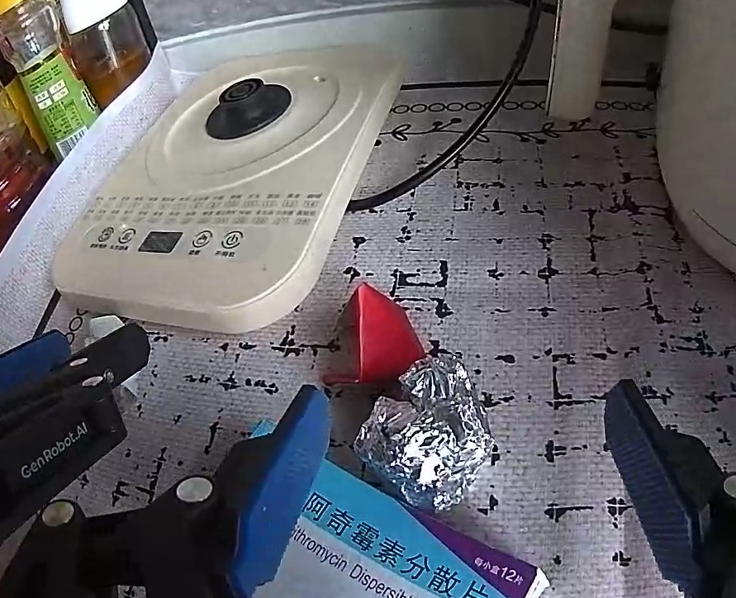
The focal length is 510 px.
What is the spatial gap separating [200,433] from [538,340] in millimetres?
144

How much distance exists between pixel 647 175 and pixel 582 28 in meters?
0.086

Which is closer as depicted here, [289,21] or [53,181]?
[53,181]

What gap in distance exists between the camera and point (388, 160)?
0.923ft

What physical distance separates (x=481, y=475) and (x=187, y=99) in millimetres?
315

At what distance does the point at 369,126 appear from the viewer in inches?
10.41

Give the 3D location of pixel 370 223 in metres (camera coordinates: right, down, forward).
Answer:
(0.001, -0.038, 0.253)

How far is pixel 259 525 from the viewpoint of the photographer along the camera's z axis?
0.256 ft

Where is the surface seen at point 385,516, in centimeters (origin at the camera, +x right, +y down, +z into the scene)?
(0.3, 6.5, 14.2)

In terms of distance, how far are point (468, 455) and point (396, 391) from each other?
0.029 metres

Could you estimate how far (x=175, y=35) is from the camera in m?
0.367

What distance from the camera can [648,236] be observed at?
206mm

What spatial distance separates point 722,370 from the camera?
0.160 m

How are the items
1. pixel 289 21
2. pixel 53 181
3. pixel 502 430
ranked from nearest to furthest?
pixel 502 430 → pixel 53 181 → pixel 289 21

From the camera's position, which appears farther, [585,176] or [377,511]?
[585,176]

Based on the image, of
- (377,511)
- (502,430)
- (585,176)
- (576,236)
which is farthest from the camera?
(585,176)

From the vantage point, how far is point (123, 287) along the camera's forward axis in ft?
0.736

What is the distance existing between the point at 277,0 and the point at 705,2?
0.984 ft

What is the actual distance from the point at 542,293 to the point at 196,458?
0.160 meters

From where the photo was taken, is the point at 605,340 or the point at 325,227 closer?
the point at 605,340

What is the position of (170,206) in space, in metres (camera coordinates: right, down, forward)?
(-0.107, -0.046, 0.255)

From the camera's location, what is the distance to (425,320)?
0.210m

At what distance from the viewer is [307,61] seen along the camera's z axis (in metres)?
0.325
